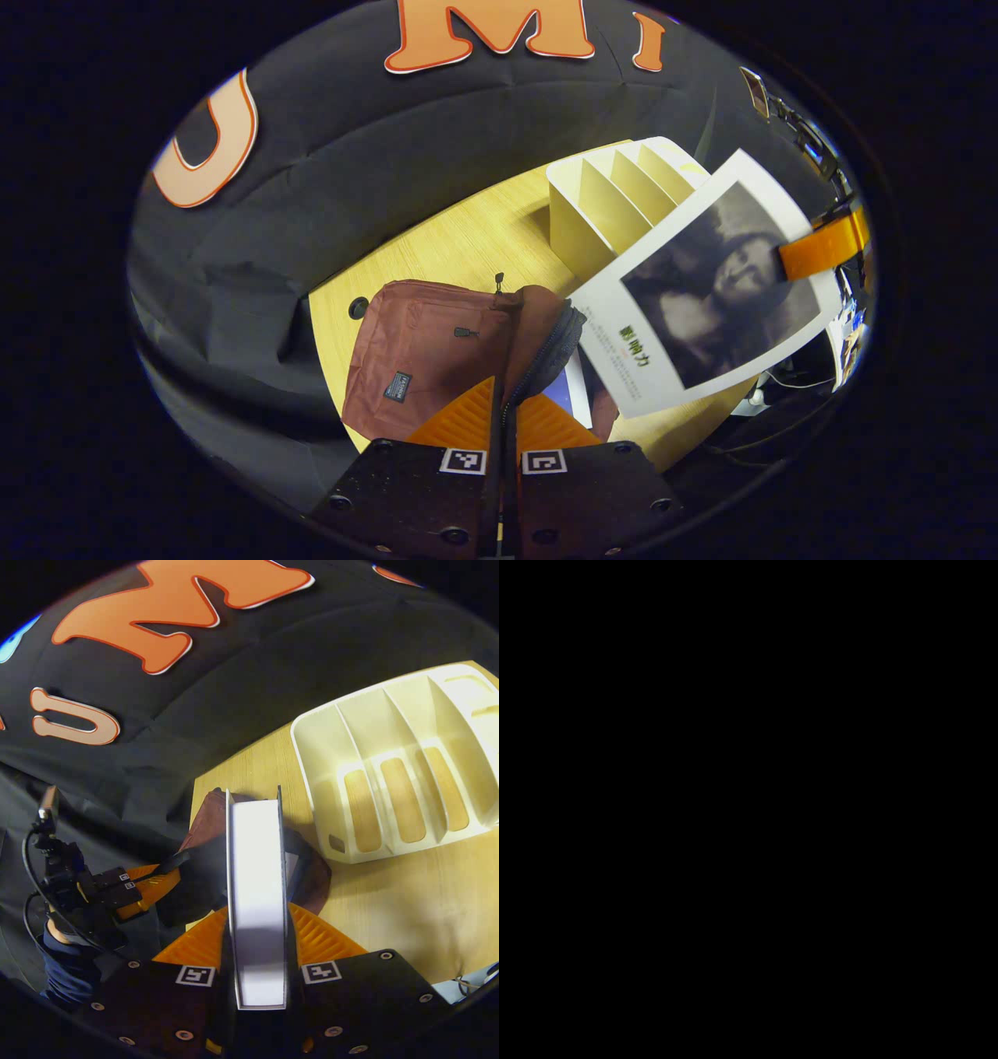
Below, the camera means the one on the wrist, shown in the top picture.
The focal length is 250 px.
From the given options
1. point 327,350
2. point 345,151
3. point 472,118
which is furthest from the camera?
point 327,350

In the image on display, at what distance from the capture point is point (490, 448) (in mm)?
73

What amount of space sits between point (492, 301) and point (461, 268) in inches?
6.00

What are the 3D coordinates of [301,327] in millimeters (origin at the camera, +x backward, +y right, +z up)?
(-492, -505, -126)

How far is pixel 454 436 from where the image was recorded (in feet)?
0.262

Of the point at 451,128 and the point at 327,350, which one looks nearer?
the point at 451,128

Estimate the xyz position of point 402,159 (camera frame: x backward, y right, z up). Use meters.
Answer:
(-0.341, -0.153, 0.234)

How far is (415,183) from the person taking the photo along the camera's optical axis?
1.350ft

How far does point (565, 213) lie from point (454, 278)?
25.1 cm

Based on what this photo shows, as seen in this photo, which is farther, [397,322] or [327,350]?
[327,350]

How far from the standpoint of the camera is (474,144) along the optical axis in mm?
391

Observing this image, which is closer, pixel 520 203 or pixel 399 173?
pixel 399 173

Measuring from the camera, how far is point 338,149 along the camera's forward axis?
258 mm

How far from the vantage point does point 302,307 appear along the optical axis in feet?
1.629

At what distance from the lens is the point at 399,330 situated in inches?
13.49

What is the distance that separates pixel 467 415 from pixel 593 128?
0.707 m

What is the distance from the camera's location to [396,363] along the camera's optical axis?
32.6cm

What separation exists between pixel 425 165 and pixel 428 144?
0.162 feet

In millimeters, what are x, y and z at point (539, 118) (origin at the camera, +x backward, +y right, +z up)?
(-392, 87, 379)

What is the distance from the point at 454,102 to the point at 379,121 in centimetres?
12.0

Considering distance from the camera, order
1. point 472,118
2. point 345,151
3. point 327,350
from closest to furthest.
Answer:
1. point 345,151
2. point 472,118
3. point 327,350

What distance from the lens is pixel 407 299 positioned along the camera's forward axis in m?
0.353

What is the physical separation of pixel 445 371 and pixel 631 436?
1.070 feet
